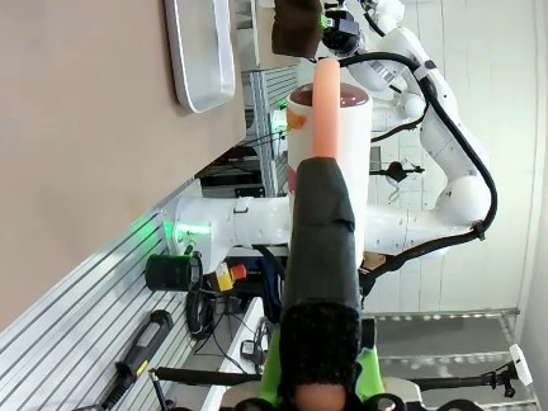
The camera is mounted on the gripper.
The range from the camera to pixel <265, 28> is 215.2 cm.
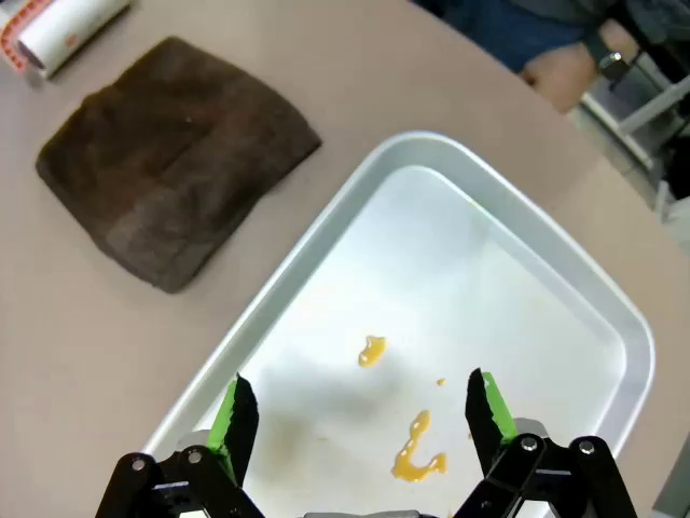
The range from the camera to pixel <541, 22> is 33.9 cm.
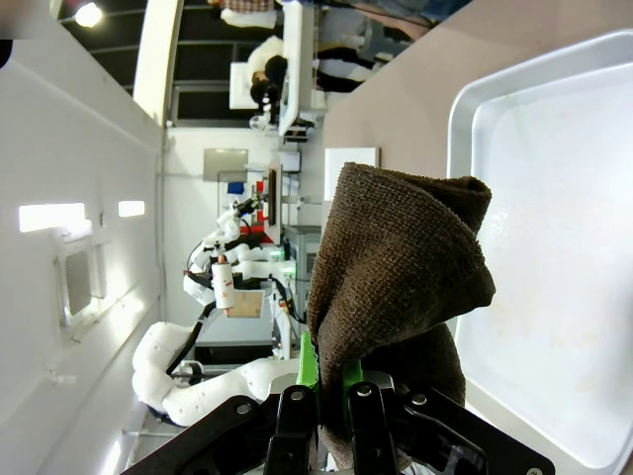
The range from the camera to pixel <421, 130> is 51.6 cm.
